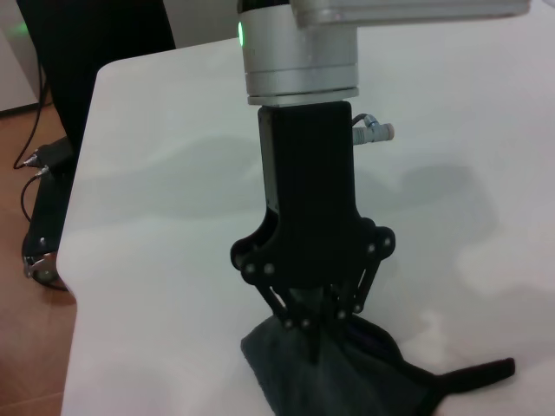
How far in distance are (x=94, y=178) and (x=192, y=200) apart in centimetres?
11.1

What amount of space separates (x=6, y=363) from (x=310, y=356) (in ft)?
4.432

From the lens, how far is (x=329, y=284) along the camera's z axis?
0.898 feet

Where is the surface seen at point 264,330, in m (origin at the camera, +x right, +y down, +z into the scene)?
(-0.012, 0.078, 0.339)

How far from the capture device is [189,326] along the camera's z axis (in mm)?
367

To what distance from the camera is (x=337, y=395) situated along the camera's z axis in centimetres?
29.4

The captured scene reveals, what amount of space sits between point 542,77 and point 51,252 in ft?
4.450

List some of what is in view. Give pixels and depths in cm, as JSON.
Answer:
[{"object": "rag", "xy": [348, 378], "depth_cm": 29.9}]

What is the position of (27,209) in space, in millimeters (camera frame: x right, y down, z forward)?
(-889, -1, 1840)

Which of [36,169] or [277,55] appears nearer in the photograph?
[277,55]

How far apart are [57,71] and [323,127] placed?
1459 mm

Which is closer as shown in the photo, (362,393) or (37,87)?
(362,393)

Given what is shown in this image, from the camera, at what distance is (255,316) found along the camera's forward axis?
36.6 centimetres

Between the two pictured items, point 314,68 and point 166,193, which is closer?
point 314,68

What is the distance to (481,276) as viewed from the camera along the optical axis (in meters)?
0.369

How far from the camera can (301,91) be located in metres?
0.245

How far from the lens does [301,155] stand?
0.821 ft

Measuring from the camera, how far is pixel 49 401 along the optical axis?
1288mm
